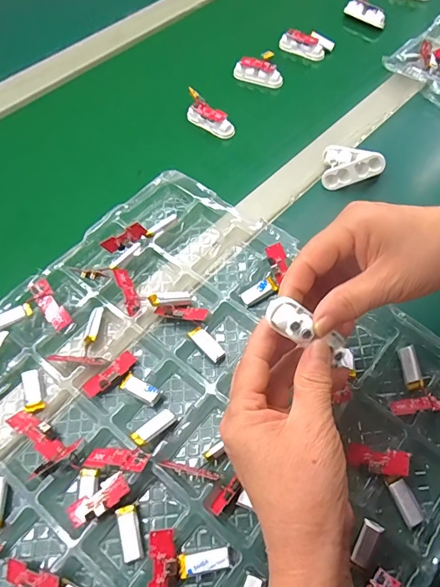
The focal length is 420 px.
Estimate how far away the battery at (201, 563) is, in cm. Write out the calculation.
Endpoints: (179, 568), (230, 559)
Actual size ~ 3.4 cm
Apparent size = sqrt((230 - 179)**2 + (568 - 559)**2) = 52 px
Distance = focal length * actual size / apparent size = 420 * 3.4 / 52 = 27.5 cm
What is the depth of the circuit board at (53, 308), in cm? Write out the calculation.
Endpoints: (33, 280), (65, 330)
Actual size ~ 5.0 cm
Apparent size = sqrt((65 - 33)**2 + (330 - 280)**2) = 59 px
Distance = focal length * actual size / apparent size = 420 * 5.0 / 59 = 35.6 cm
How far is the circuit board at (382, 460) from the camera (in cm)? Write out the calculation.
Endpoints: (345, 456), (409, 466)
Actual size ~ 4.6 cm
Apparent size = sqrt((409 - 345)**2 + (466 - 456)**2) = 65 px
Distance = focal length * actual size / apparent size = 420 * 4.6 / 65 = 29.7 cm
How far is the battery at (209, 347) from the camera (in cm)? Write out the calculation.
Endpoints: (191, 330), (222, 361)
Actual size ~ 3.6 cm
Apparent size = sqrt((222 - 191)**2 + (361 - 330)**2) = 44 px
Distance = focal length * actual size / apparent size = 420 * 3.6 / 44 = 34.4 cm
